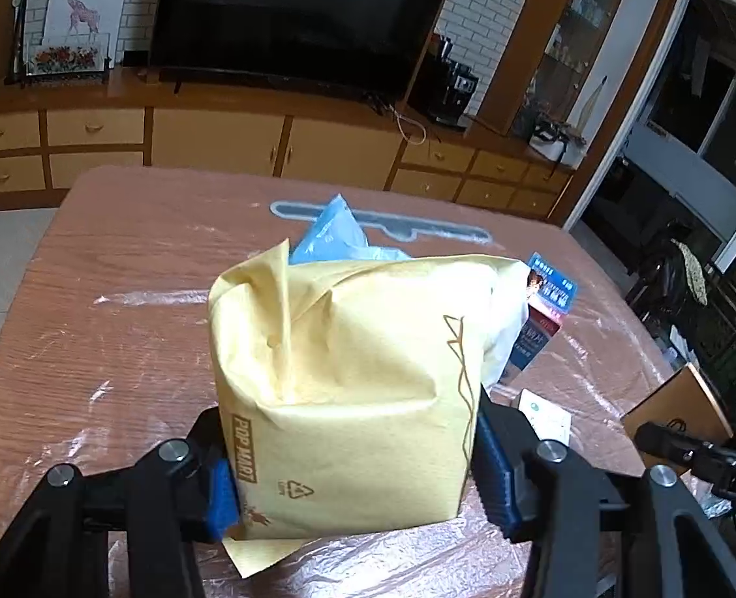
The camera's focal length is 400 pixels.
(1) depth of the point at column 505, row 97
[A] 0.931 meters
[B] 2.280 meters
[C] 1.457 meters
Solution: [B] 2.280 meters
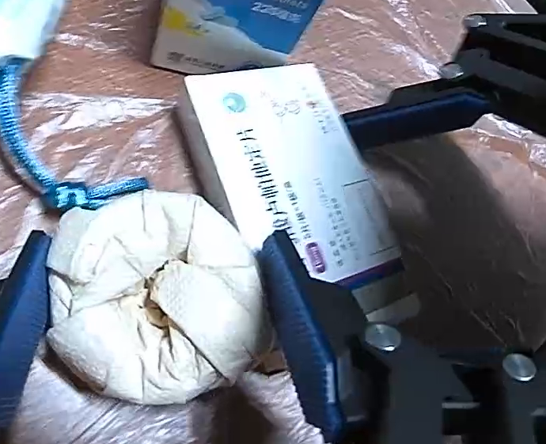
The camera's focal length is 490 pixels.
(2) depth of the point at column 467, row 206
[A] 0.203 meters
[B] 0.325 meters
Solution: [A] 0.203 meters
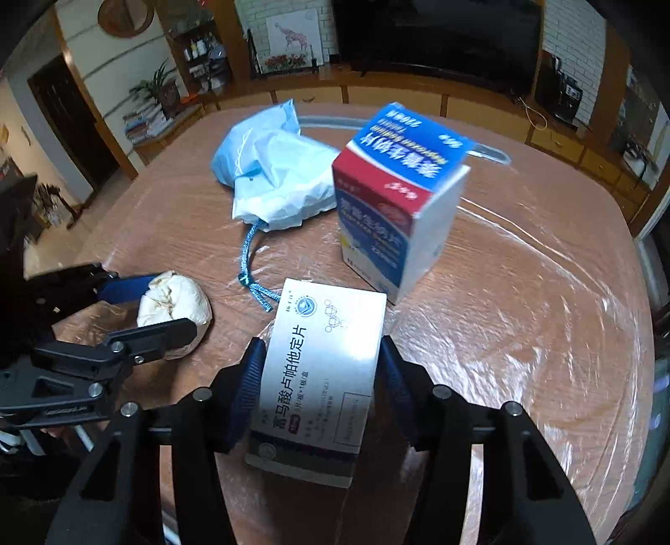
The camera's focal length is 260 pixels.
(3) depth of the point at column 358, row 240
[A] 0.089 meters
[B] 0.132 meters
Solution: [B] 0.132 meters
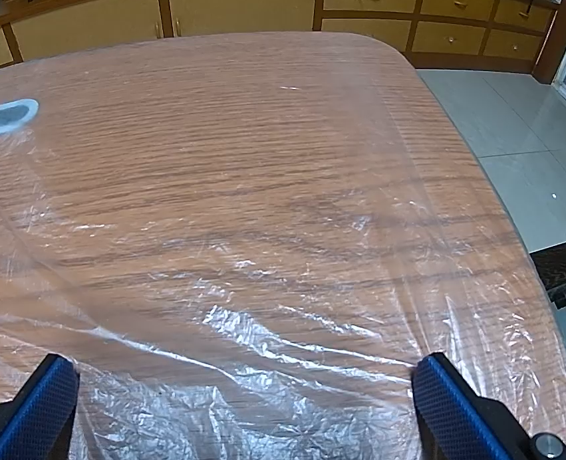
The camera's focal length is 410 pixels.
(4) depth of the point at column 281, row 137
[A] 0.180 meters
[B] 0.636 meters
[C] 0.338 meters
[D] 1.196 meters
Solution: [A] 0.180 meters
